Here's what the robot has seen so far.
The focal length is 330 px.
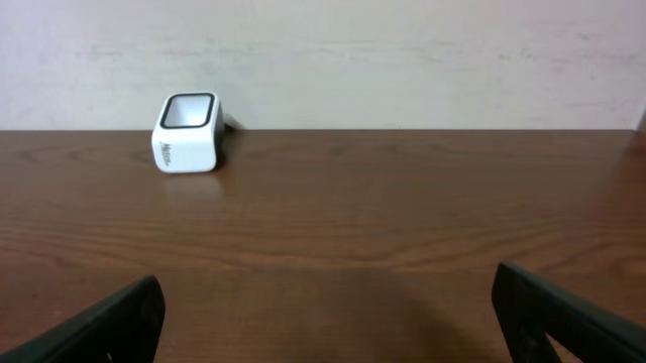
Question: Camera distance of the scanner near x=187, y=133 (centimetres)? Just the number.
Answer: 45.2

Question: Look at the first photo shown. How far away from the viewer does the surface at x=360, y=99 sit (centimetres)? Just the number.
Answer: 57.9

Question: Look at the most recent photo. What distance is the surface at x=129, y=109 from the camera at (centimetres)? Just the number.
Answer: 60.8

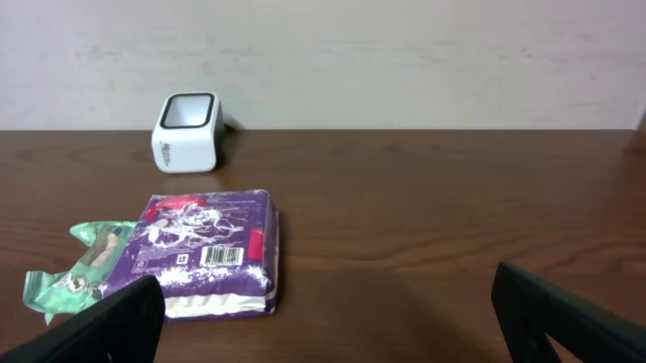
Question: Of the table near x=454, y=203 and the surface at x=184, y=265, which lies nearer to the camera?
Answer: surface at x=184, y=265

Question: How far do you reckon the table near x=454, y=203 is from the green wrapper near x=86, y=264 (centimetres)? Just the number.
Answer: 38.7

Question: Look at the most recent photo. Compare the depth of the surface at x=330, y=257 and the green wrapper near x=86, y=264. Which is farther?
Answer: surface at x=330, y=257

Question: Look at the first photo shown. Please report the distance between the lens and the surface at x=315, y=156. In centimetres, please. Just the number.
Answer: 52.0

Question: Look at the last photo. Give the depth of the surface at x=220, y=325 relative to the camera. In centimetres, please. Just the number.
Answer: 26.6

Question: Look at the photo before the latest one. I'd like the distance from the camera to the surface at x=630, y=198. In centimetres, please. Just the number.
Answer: 40.6

